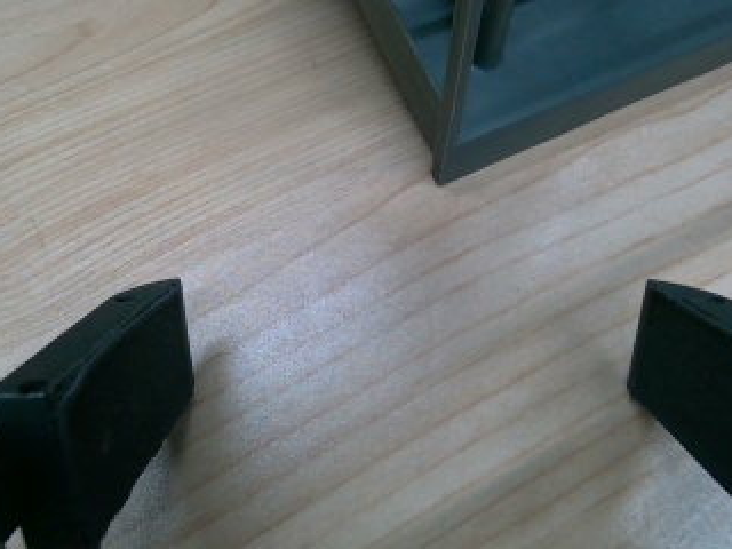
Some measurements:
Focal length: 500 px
| basket position in the image | (518, 81) |
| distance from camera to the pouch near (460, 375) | not in frame |
| line length the surface at (401, 511) to the surface at (650, 305) | 5.6 centimeters |
| the surface at (367, 248) depth from viewpoint | 11.4 centimeters |
